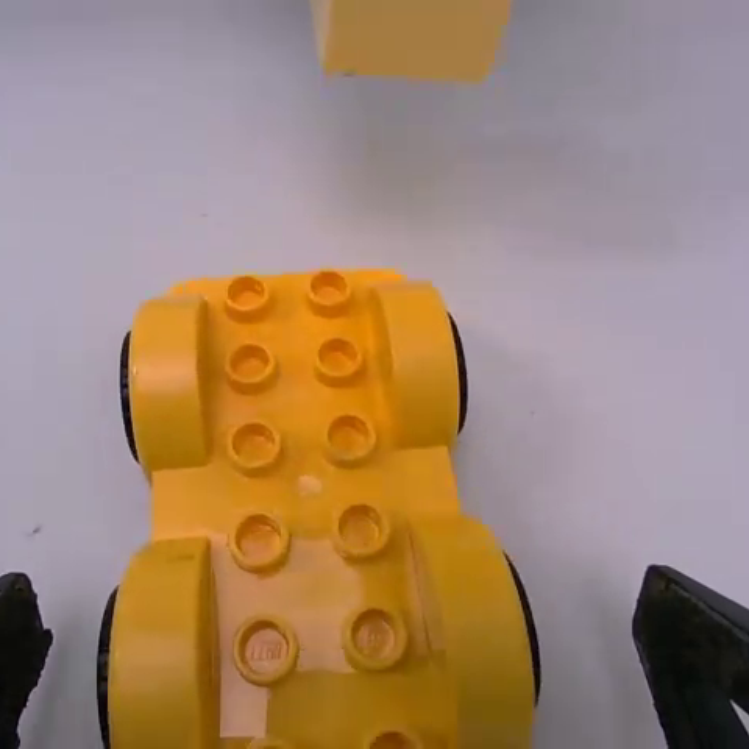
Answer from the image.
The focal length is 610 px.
The paler yellow block near column 445, row 39: still ahead of the fingertips after they advance 3 centimeters in the direction they face? -> Yes.
by how far is the paler yellow block near column 445, row 39 above or below the gripper axis in the wrist cam image
(Unit: cm) -> Go 8.1 centimeters up.
Sideways, where's the paler yellow block near column 445, row 39 compared to the fingertips? (Unit: cm) -> Around 1.9 centimeters to the right.
